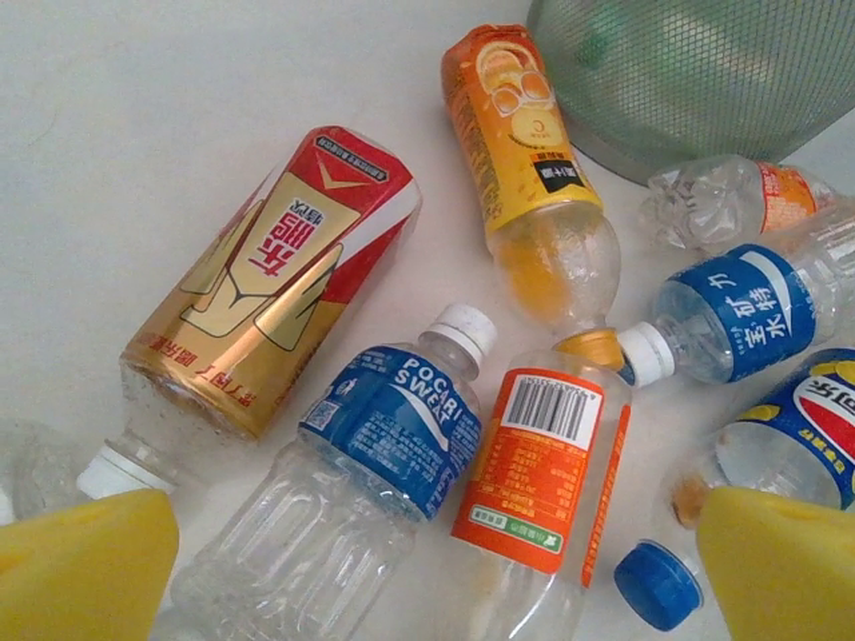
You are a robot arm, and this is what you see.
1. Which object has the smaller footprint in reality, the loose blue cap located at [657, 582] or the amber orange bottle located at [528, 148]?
The loose blue cap.
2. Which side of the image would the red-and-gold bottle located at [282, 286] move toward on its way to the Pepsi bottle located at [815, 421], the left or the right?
Right.
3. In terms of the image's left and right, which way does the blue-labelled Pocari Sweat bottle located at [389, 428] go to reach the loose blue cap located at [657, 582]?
Right.
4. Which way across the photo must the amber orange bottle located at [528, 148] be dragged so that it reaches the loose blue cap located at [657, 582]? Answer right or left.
Right.
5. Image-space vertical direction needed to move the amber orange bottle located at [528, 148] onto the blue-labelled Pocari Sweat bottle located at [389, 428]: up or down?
Down.
